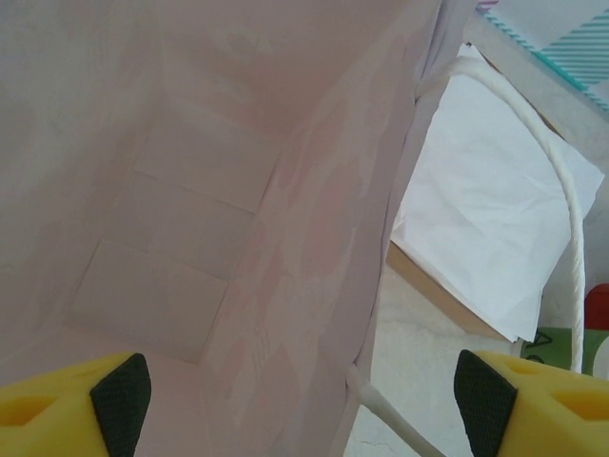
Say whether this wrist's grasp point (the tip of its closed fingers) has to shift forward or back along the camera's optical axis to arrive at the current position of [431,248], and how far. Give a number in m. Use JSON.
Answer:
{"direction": "forward", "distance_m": 0.218}

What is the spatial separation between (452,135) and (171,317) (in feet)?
0.958

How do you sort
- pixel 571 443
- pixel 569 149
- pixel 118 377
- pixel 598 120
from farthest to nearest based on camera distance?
pixel 598 120 > pixel 569 149 > pixel 118 377 > pixel 571 443

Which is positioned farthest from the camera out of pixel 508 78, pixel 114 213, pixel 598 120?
pixel 598 120

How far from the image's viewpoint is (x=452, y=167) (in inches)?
13.01

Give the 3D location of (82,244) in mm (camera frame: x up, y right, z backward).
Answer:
(-10, -157, -269)

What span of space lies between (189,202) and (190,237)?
1.21 inches

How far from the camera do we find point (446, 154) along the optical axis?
0.330 meters

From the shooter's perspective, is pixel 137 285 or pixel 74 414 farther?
pixel 137 285

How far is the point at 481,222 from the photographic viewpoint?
1.094 feet

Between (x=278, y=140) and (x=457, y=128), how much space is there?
6.40 inches

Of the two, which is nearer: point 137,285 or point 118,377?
point 118,377

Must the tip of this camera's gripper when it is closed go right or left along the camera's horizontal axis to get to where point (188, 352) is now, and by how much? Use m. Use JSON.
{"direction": "left", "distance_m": 0.094}

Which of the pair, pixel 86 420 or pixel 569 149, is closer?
pixel 86 420

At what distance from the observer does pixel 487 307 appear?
12.93 inches

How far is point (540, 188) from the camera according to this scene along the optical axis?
356 mm

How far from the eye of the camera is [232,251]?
0.332 metres

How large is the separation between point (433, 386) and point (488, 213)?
0.594 ft

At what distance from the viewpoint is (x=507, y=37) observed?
18.07 inches

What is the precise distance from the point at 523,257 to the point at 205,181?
300mm

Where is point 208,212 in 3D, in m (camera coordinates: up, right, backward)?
(0.015, -0.079, -0.329)

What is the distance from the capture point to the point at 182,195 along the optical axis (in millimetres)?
323

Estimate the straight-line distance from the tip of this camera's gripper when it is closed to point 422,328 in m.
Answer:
0.318

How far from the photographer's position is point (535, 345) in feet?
1.248

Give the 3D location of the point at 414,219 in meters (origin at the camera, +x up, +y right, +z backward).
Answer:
(0.008, 0.094, -0.306)

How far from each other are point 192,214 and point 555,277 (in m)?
0.414

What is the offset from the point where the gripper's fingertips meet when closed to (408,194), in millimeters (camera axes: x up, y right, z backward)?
(64, 89, -214)
